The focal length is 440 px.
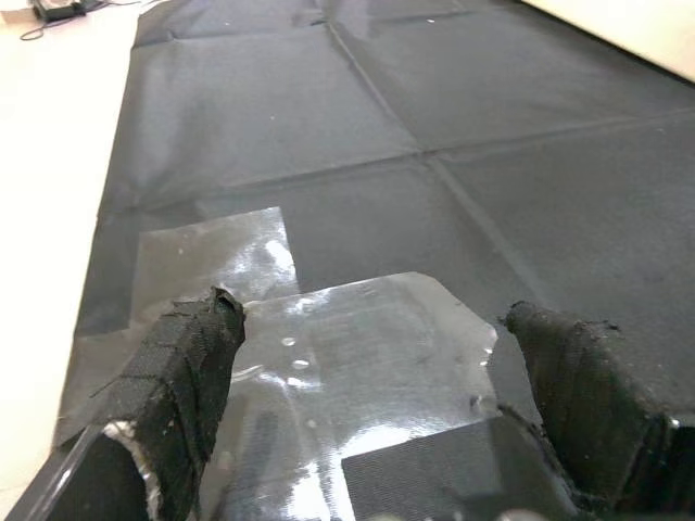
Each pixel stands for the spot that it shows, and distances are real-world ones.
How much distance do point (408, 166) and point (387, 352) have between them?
0.398 ft

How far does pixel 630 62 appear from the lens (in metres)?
0.327

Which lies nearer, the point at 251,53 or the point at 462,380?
the point at 462,380

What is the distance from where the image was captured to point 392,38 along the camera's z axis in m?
0.361

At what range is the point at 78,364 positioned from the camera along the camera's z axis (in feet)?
0.526

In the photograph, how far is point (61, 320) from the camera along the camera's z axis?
6.96 inches

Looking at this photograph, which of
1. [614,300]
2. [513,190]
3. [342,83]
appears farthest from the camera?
[342,83]

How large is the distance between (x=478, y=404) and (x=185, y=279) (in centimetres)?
12.7

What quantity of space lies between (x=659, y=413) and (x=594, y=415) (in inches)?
0.53

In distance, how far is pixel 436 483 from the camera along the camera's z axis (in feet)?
0.399

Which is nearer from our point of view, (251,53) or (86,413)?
(86,413)

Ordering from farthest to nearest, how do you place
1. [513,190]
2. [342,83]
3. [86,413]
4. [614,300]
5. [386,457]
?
[342,83] > [513,190] > [614,300] > [386,457] > [86,413]

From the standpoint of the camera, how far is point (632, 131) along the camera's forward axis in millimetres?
263

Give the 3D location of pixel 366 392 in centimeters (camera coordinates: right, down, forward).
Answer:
(0.5, 4.3, 14.4)

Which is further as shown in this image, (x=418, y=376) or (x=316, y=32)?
(x=316, y=32)

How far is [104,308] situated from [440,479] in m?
0.143

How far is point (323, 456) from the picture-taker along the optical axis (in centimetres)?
12.9

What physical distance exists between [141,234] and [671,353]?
0.223m

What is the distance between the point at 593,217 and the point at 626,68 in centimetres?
18.4

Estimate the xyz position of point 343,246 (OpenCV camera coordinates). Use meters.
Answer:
(-0.004, -0.006, 0.199)

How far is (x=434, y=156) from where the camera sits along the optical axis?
24.8 cm

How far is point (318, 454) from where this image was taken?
129 millimetres

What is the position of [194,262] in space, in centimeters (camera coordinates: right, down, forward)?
(-6.9, 0.1, 19.5)
